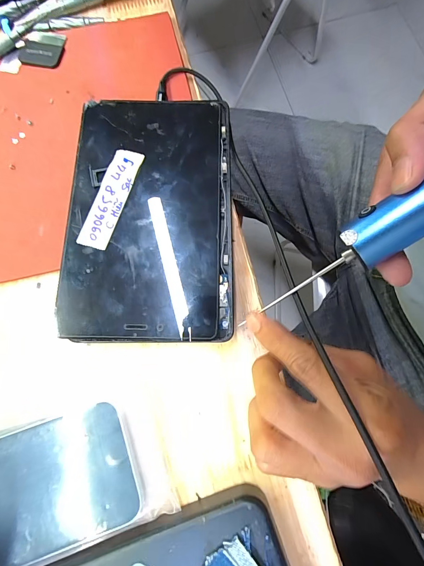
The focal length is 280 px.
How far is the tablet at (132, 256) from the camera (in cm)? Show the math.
Opposite edges: (145, 101), (145, 341)
Real span ~ 19.1 cm
Span in the image = 341 - 101 = 240 px
Depth = focal length * real span / span in the image = 280 * 19.1 / 240 = 22.3 cm
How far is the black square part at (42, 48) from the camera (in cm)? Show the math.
Opposite edges: (18, 49), (64, 49)
Real span ~ 4.5 cm
Span in the image = 64 - 18 = 46 px
Depth = focal length * real span / span in the image = 280 * 4.5 / 46 = 27.4 cm
